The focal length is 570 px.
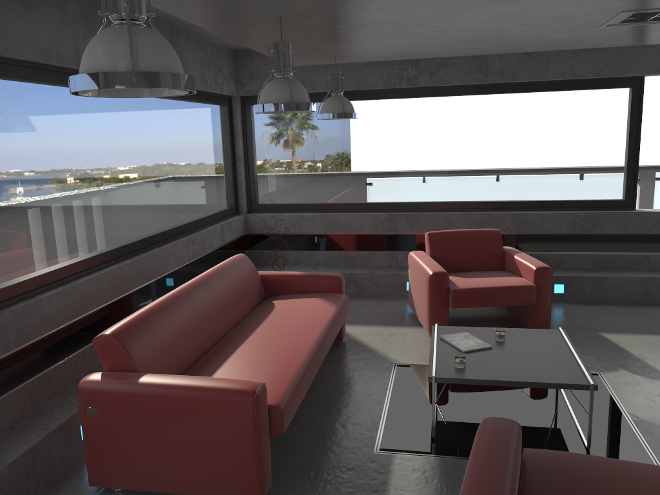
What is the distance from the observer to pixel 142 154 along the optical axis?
5194 mm

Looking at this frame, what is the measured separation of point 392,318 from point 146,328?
3.17m

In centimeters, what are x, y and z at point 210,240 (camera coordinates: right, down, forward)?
(-132, -8, 633)

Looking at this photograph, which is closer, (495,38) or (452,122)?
(495,38)

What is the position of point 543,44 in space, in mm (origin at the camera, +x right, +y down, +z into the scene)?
(1858, -1762, 4969)

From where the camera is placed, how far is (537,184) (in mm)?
6809

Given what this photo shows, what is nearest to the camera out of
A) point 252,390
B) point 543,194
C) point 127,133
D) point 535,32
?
point 252,390

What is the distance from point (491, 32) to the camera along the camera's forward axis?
168 inches

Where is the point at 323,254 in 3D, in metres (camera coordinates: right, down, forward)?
(-0.09, 0.09, 7.30)

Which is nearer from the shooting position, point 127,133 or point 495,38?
point 495,38

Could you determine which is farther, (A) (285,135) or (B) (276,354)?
(A) (285,135)

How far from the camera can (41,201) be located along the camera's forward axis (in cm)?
390

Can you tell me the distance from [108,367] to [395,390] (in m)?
2.13

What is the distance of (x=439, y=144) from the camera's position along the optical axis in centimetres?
694

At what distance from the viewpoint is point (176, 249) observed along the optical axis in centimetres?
553

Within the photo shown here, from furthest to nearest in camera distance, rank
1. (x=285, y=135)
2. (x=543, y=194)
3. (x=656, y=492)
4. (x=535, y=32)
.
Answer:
(x=285, y=135) → (x=543, y=194) → (x=535, y=32) → (x=656, y=492)

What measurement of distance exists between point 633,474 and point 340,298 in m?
2.98

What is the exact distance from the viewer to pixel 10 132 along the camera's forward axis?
3.62 metres

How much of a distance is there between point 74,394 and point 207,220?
2.99m

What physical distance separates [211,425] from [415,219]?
14.9 ft

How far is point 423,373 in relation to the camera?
15.3ft

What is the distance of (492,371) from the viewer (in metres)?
3.63

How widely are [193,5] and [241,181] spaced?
4.29 meters
